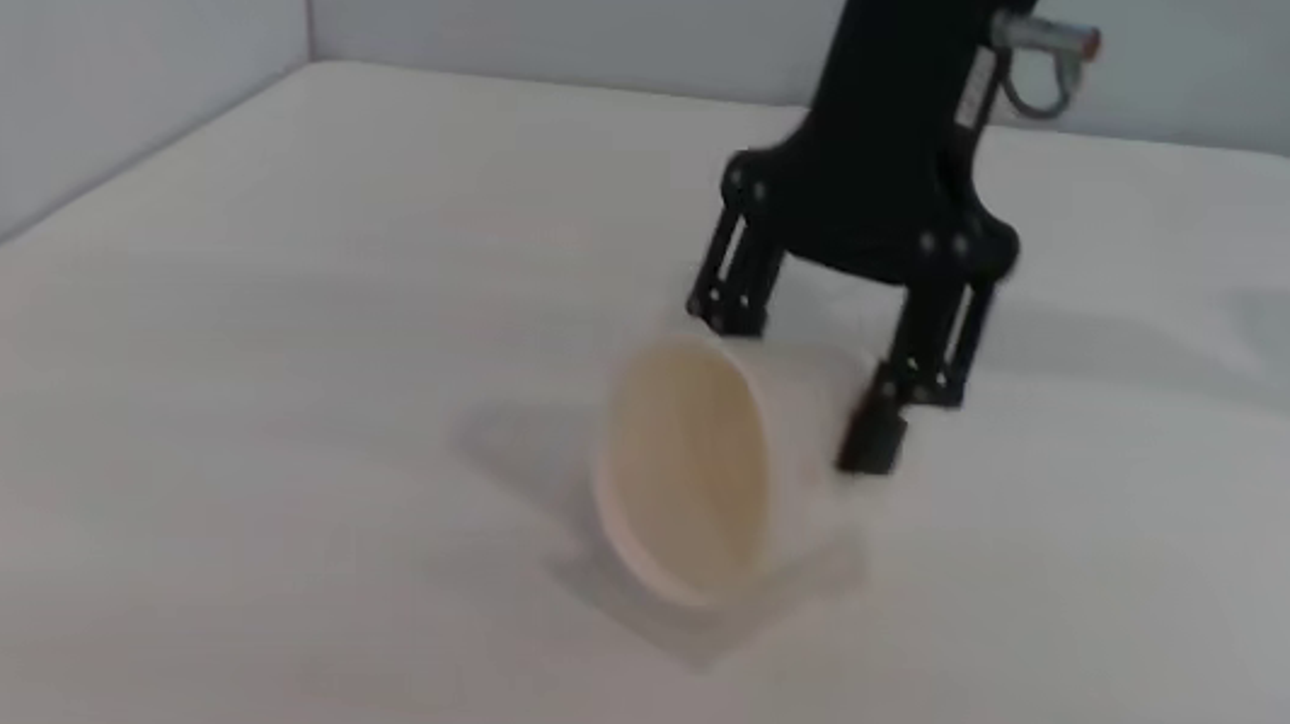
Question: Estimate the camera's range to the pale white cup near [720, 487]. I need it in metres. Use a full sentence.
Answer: The pale white cup near [720, 487] lies at roughly 0.427 metres from the camera.

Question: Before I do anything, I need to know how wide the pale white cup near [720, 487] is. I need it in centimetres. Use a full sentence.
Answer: The width of the pale white cup near [720, 487] is 7.2 centimetres.

